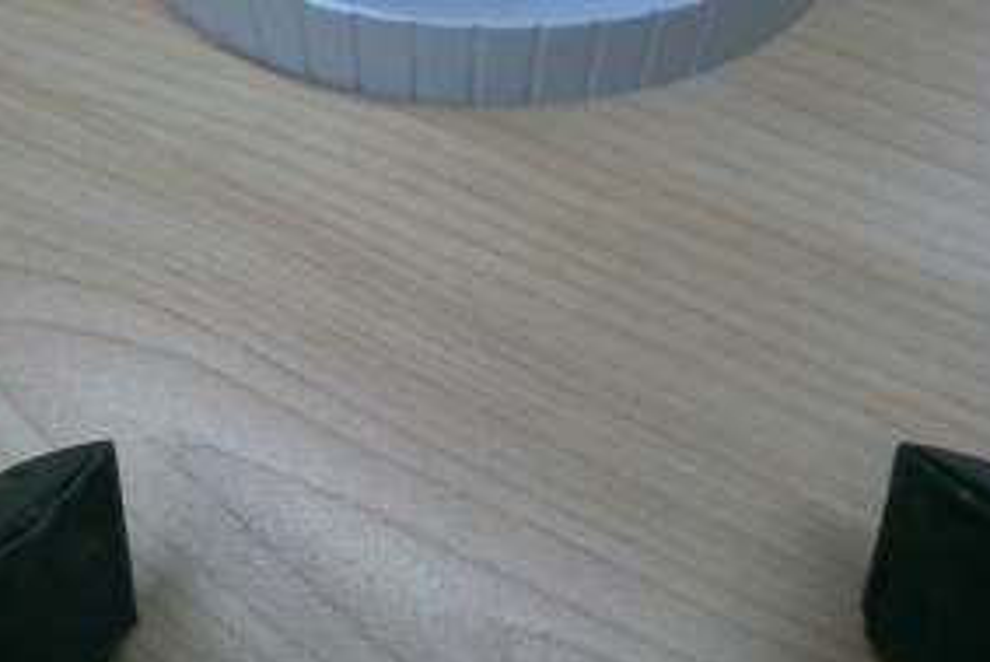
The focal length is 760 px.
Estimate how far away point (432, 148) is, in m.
0.129
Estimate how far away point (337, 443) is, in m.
0.104
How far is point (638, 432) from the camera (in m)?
0.104
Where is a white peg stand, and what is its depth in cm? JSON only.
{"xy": [439, 50], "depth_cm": 12.5}
